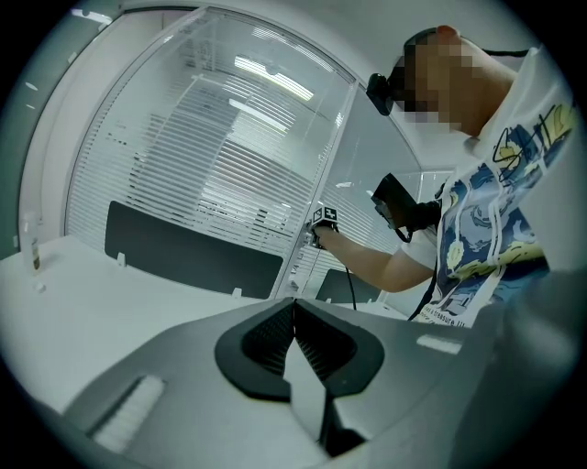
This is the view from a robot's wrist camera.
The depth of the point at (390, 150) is 88.6 centimetres.
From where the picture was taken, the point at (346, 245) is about 40.9 centimetres away.
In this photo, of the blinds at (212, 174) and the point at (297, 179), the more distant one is the point at (297, 179).
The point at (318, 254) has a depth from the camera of 73.3 centimetres.
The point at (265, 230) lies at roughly 60.1 centimetres from the camera.
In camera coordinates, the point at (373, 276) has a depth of 32.5 centimetres.
